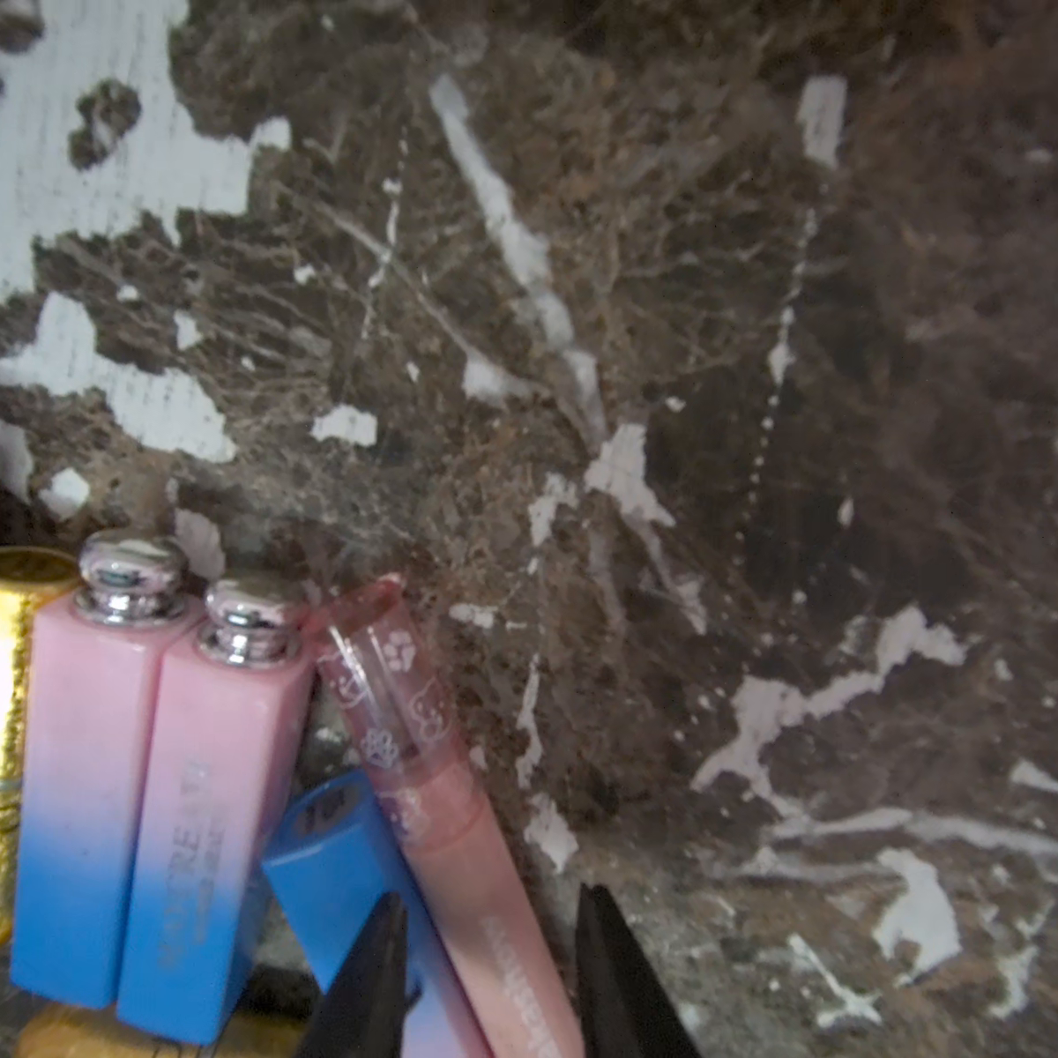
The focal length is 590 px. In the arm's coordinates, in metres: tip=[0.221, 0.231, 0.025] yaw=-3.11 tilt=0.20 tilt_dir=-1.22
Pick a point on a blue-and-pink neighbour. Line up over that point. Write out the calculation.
Blue-and-pink neighbour: pixel (326, 861)
Where the gripper would land: (496, 831)
Offset right in the picture: about -0.028 m
Offset up in the picture: about -0.001 m
Picture right, in the arm's axes = (cos(yaw), sin(yaw)) = (cos(-3.11), sin(-3.11)) = (-1.000, -0.032)
Picture up, in the arm's axes = (-sin(yaw), cos(yaw)) = (0.032, -1.000)
Move = offset right * picture right + offset up * picture up = -0.028 * (-1.000, -0.032) + (-0.001) * (0.032, -1.000) = (0.028, 0.002) m
Goal = tip + move = (0.221, 0.231) + (0.028, 0.002) = (0.249, 0.233) m
Length of the move = sqrt(0.028^2 + 0.002^2) = 0.028 m
Already lined up (within 0.02 m)? 0.028 >= 0.02, so no
